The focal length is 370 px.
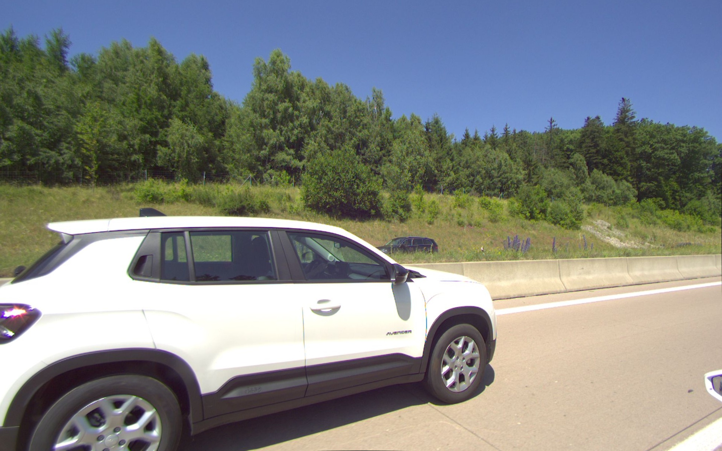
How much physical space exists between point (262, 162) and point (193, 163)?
12.1m

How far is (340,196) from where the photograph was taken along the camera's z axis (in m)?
37.5

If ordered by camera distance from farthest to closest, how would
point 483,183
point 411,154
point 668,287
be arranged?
point 483,183
point 411,154
point 668,287

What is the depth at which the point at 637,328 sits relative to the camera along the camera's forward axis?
5861 mm

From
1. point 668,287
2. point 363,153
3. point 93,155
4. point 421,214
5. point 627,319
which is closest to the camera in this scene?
point 627,319

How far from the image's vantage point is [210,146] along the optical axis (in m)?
41.6

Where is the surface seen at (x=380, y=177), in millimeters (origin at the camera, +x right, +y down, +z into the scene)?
(2101, -6033, 46344)

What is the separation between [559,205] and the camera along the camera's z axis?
5738cm

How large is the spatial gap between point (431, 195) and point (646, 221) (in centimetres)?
5030

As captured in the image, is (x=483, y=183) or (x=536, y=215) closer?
(x=536, y=215)

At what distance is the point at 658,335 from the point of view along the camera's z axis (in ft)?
18.0

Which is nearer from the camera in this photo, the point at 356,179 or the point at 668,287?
the point at 668,287

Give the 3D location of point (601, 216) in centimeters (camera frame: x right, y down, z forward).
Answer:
(4578, -225, 7139)

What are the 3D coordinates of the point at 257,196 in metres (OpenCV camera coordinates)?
(-9.82, -2.82, 34.13)

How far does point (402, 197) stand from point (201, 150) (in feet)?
74.0

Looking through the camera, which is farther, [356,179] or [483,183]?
[483,183]

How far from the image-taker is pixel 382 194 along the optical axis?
47.6 metres

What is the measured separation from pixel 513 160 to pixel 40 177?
7220 centimetres

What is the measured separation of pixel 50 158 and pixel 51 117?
3.37m

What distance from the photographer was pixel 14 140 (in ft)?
95.6

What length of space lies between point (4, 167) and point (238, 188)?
18779mm

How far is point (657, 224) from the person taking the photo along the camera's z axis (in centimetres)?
7508

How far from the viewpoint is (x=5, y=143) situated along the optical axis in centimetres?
2839
